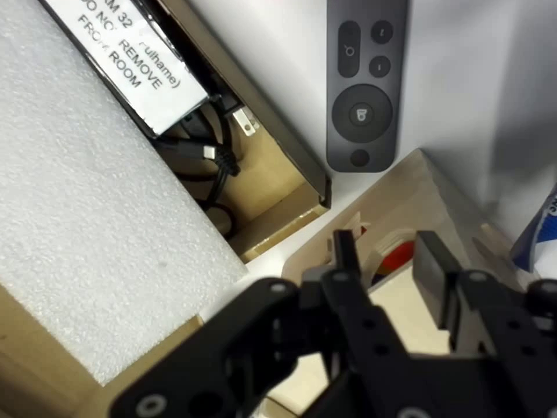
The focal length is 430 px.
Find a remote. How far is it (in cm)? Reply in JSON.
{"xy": [367, 22], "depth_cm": 24.9}
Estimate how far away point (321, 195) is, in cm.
27.0
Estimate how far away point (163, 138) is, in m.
0.26
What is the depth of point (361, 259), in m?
0.23
